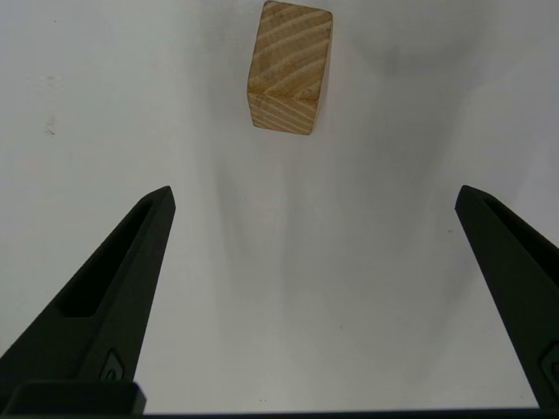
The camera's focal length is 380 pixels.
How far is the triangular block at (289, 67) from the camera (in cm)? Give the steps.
True size ≈ 2.5 cm
Edges: (251, 61), (324, 74)
Size in the image = sqrt((324 - 251)^2 + (74 - 61)^2) = 74 px
Distance = focal length * true size / size in the image = 380 * 2.5 / 74 = 12.8 cm
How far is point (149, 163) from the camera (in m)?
0.179
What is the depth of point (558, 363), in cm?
7.8
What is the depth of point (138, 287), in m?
0.092
